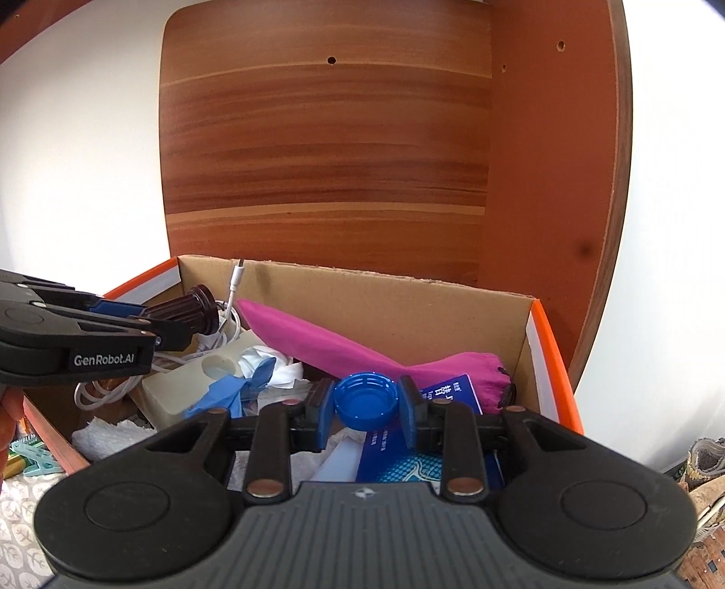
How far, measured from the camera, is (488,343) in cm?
21.6

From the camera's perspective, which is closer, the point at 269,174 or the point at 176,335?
the point at 176,335

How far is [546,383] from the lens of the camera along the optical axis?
0.142 metres

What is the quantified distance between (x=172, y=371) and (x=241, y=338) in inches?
2.32

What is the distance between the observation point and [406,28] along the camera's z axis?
241 mm

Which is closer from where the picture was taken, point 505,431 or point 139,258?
point 505,431

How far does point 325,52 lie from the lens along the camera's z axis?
0.247 meters

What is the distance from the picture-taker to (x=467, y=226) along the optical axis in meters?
0.342

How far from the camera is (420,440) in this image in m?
0.092

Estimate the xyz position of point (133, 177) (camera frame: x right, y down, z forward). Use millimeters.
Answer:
(-254, -138, 278)

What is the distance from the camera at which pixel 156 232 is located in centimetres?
30.8

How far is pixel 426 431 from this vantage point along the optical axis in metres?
0.091

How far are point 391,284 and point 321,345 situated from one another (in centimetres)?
6.7

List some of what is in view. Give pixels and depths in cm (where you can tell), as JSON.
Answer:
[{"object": "magenta cloth pouch", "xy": [316, 338], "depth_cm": 18.2}, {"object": "wooden panel", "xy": [326, 150], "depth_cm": 29.4}, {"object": "blue glove", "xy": [236, 392], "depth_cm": 15.7}, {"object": "white cable", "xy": [233, 290]}, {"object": "blue bottle cap", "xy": [364, 400], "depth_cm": 12.2}, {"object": "blue printed packet", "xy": [448, 394]}]

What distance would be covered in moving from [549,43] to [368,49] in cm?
16.6

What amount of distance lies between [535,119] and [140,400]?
359 millimetres

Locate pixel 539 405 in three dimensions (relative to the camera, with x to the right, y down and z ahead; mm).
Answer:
(83, 49, 144)
